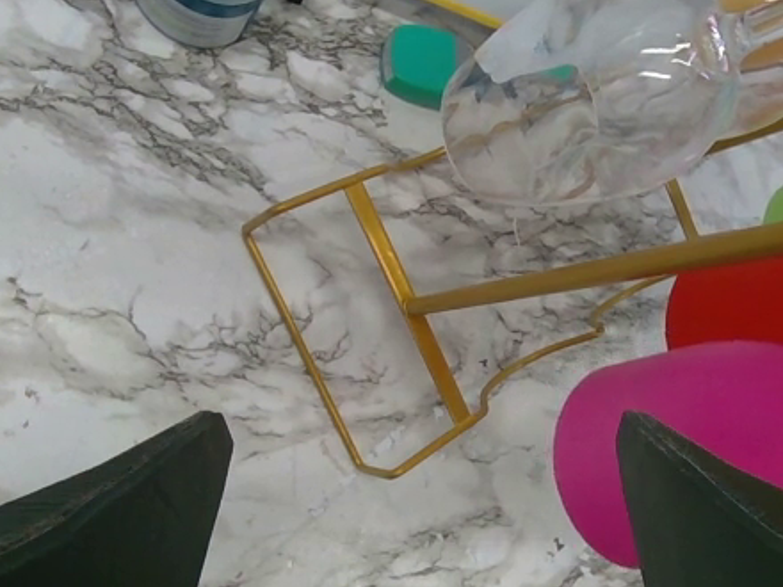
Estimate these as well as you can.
I need to move sideways to line up with the green eraser at column 422, row 56, and the move is 0.5 in left.
